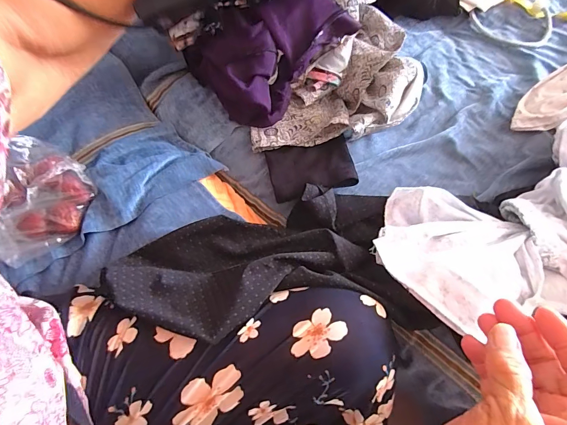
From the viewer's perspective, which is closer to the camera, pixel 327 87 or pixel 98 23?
pixel 98 23

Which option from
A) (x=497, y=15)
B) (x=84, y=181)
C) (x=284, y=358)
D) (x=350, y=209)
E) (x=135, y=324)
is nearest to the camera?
(x=284, y=358)

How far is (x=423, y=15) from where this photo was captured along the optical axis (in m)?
0.648

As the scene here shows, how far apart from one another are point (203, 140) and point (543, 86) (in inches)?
19.97

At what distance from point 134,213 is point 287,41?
0.310 metres

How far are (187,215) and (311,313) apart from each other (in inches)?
8.84

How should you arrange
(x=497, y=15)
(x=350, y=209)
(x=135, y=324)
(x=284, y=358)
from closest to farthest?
(x=284, y=358) < (x=135, y=324) < (x=350, y=209) < (x=497, y=15)

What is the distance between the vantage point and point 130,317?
35.7 cm

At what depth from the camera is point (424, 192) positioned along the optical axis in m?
0.394

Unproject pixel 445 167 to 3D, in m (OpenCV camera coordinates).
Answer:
(0.228, -0.064, 0.477)

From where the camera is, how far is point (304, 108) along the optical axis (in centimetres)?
51.2

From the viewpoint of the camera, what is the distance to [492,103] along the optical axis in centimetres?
52.3

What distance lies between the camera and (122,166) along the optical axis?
0.482 metres

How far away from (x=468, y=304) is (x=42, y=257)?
0.499 metres

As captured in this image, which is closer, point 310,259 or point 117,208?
point 310,259

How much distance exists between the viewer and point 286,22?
0.474 meters

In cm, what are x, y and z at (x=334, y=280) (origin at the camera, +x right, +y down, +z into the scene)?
(5.0, 6.6, 33.7)

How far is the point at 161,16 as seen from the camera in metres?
0.303

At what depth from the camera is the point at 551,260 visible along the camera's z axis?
29.9 cm

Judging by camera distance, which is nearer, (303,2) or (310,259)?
(310,259)

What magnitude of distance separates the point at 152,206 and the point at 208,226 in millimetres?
102

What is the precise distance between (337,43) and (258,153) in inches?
7.80

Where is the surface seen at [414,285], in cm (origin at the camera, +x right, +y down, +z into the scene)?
(12.3, 6.9, 32.0)
